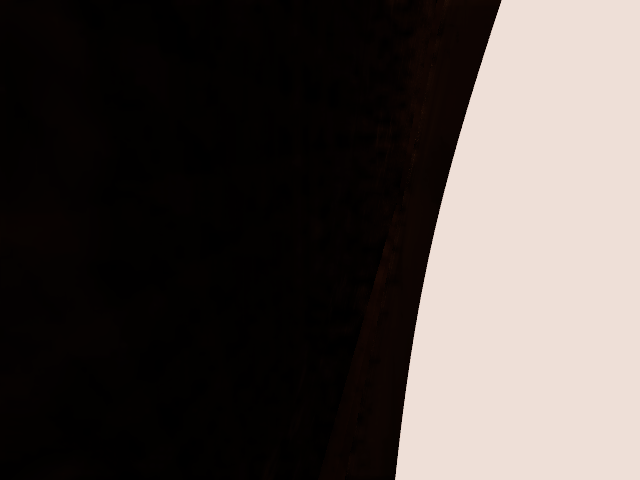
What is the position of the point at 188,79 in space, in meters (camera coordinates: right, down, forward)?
(-0.045, -0.056, 0.079)

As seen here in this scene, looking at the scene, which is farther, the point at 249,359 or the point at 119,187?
the point at 249,359

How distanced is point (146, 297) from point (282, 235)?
3.81 inches

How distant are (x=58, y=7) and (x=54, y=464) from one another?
0.116 meters

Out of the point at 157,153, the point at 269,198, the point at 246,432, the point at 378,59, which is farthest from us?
the point at 378,59

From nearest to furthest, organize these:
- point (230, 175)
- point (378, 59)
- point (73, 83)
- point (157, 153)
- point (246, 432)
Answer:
point (73, 83) → point (157, 153) → point (230, 175) → point (246, 432) → point (378, 59)

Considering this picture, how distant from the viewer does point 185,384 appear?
0.106 m

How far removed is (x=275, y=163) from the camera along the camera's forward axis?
0.141 meters

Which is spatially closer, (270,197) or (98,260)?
(98,260)

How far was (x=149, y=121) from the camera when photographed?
0.230ft

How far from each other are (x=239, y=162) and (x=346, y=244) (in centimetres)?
31.1

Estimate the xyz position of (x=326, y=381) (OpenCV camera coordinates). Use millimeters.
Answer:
(14, 309, 500)

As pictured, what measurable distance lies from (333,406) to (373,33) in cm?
92.0

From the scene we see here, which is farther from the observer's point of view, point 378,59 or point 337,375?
point 337,375

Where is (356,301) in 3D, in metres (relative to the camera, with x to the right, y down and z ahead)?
(0.123, 0.207, 0.768)

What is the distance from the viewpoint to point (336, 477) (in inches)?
29.26

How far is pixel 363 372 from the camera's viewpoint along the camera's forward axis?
1.072m

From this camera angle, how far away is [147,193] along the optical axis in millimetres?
74

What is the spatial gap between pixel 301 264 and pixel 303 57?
15.7 cm

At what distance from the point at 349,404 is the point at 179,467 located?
3.356ft

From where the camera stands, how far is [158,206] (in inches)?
3.07

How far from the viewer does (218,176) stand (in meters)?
0.100

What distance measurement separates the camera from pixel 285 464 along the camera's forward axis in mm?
308
